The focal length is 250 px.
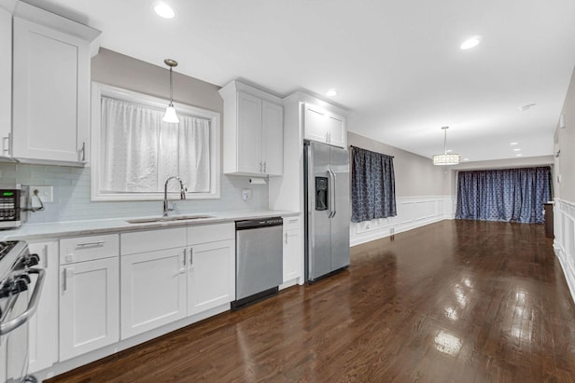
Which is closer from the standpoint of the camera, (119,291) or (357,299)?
(119,291)

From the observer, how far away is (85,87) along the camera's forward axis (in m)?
1.96

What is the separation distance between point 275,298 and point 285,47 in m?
2.54

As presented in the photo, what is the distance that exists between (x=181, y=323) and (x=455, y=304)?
265cm

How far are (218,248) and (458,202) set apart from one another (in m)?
11.3

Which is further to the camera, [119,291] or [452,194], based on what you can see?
[452,194]

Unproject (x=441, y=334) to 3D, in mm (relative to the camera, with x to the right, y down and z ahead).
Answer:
(1249, 1153, 2001)

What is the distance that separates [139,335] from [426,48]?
11.2ft

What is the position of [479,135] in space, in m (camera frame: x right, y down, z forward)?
(4.31, -1.26, 5.58)

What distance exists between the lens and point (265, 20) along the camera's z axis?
1932 mm

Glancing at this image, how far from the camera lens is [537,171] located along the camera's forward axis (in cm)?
894

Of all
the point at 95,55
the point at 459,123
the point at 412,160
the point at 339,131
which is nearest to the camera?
the point at 95,55

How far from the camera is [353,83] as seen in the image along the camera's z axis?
3.01m

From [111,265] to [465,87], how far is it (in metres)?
4.11

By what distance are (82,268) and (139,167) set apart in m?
1.12

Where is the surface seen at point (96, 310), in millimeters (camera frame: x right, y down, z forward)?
(-1297, 813, 1724)

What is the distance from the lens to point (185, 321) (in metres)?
2.19

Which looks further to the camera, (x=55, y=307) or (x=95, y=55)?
(x=95, y=55)

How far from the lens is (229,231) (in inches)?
95.9

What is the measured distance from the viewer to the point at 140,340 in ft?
6.40

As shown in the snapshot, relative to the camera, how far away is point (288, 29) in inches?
80.2

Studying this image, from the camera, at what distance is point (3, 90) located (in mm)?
1625

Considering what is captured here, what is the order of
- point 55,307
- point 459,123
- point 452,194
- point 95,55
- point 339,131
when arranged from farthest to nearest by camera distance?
point 452,194
point 459,123
point 339,131
point 95,55
point 55,307
